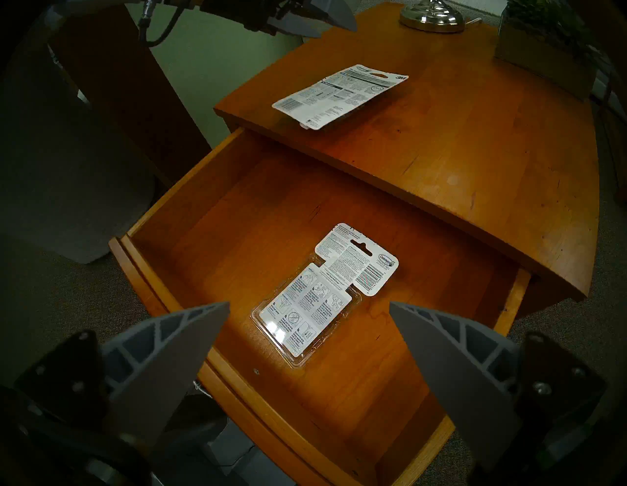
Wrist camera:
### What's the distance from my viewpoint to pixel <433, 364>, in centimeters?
~7.6 cm

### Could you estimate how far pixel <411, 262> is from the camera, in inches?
~12.2 in

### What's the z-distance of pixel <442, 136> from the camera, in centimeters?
~26.8 cm

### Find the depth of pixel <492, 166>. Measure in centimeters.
~23.7 cm

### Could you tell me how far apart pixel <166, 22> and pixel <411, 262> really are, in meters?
~0.793 m

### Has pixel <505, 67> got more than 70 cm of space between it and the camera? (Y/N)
N

